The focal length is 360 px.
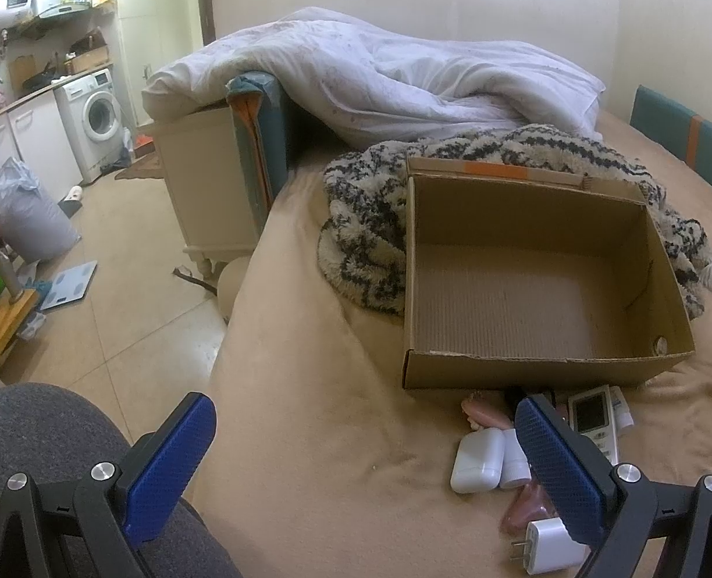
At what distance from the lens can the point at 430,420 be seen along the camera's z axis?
293 millimetres

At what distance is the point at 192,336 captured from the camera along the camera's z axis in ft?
3.25

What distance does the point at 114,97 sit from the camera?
2.08 metres

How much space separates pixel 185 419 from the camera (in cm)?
9.1

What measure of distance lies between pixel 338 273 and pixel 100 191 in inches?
94.42

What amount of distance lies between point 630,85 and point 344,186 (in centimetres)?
184.9

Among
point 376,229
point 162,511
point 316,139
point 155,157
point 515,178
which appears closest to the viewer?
point 162,511

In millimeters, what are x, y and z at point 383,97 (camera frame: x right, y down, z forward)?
(48, -350, 590)

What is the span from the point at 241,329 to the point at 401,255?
19.7 cm

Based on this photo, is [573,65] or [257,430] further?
[573,65]

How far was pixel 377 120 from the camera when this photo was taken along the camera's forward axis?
61.9 cm

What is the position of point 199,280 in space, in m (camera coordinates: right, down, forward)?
(-0.539, -0.029, 1.158)

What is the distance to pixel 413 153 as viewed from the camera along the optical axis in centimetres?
54.1

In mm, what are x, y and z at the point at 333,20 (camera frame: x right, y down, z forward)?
(-104, -1142, 1214)

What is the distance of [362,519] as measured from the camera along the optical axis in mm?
230

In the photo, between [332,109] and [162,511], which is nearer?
[162,511]

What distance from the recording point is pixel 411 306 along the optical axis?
0.27 metres

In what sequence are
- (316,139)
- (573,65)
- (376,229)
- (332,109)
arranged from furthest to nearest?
1. (573,65)
2. (316,139)
3. (332,109)
4. (376,229)

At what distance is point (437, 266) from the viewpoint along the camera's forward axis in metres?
0.40

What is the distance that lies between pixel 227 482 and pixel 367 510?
115 millimetres

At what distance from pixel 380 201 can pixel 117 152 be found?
2.84 meters

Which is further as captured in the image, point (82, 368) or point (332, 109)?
point (82, 368)

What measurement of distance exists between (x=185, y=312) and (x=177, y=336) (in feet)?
0.33
